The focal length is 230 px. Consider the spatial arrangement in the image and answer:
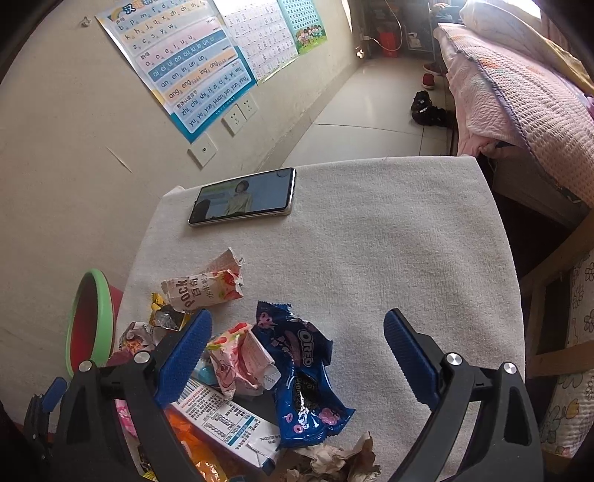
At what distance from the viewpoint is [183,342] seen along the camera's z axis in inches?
3.23

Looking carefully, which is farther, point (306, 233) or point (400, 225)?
point (306, 233)

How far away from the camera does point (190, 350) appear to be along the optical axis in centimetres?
8.5

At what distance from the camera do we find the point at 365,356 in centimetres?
17.0

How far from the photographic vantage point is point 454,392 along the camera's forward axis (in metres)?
0.05

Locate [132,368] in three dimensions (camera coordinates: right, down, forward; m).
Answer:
(-0.058, 0.042, 0.056)

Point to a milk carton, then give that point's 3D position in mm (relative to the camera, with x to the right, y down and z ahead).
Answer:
(227, 419), at (-53, 128, 131)

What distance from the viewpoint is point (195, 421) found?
12.4cm

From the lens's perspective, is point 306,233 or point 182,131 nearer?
point 306,233

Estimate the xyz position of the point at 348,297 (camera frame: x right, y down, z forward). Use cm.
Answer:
(4.6, 4.3, 20.0)

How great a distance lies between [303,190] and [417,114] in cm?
103.2

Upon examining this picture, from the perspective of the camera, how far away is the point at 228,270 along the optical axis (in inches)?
8.29

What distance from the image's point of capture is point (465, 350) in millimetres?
141

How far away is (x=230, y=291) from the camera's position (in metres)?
0.21

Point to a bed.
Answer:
[520,93]

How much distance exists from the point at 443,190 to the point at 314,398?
246mm

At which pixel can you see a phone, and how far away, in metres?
(241, 197), 0.295 metres

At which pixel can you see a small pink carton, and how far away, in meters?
(238,356), 0.160 meters

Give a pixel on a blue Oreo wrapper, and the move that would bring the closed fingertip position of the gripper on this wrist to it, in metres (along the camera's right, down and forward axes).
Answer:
[304, 371], offset (0.005, 0.058, 0.030)

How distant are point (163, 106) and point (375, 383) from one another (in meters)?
0.76

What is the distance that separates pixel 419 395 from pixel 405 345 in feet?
0.08

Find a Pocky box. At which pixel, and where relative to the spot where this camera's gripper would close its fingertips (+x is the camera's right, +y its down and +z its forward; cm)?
[204, 286], offset (-9.4, -0.1, 8.3)

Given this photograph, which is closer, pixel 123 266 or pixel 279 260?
pixel 279 260
